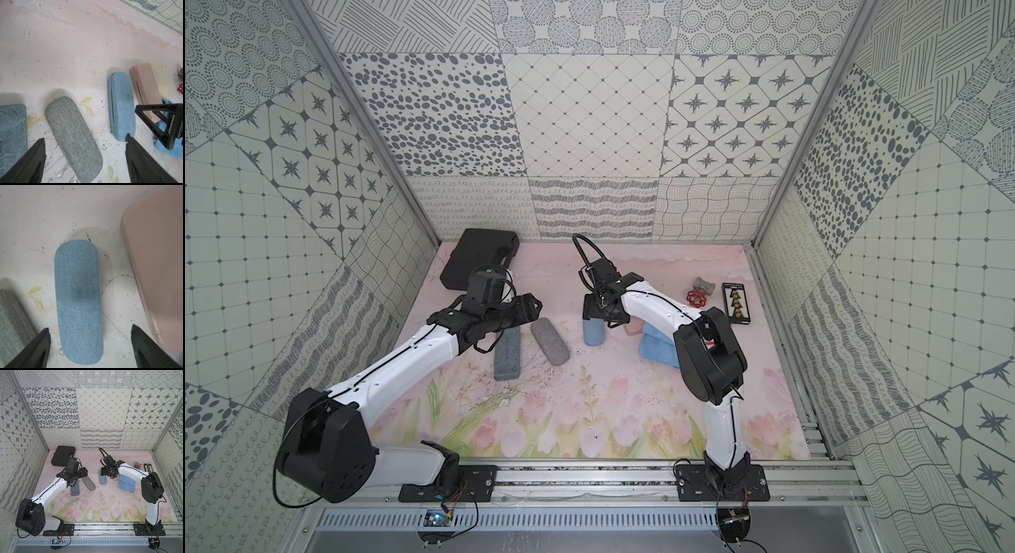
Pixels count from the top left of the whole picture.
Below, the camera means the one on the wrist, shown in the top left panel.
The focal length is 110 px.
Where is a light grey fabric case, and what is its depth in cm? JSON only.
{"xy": [73, 136], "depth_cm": 20.2}
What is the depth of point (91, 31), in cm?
31.1
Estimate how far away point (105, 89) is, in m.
0.297
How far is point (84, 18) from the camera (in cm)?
30.9
